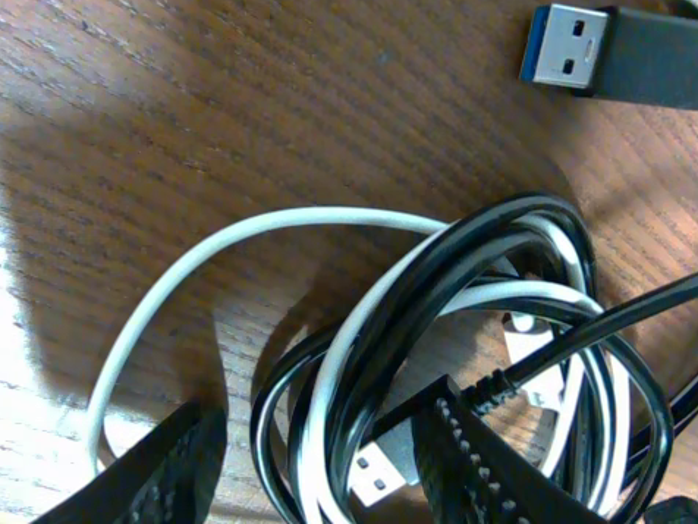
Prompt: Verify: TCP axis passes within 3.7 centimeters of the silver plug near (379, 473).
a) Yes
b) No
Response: a) Yes

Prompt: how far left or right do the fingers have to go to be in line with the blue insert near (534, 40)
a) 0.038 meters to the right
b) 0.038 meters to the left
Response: a) 0.038 meters to the right

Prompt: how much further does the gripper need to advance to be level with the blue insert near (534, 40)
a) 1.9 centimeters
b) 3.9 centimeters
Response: a) 1.9 centimeters

